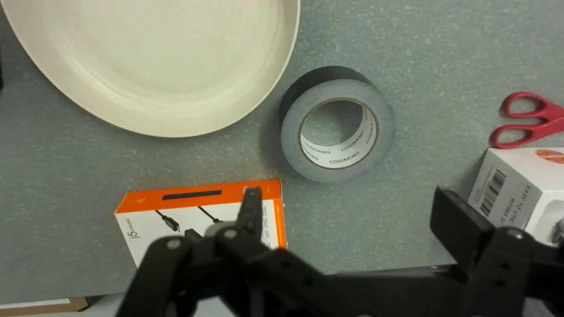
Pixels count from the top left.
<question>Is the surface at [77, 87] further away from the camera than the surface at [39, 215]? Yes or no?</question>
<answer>No.</answer>
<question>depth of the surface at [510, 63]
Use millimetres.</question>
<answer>Depth: 350 millimeters.</answer>
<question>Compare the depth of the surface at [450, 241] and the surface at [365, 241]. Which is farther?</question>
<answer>The surface at [365, 241] lies farther out.</answer>
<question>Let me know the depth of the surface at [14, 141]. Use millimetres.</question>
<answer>Its depth is about 371 millimeters.</answer>
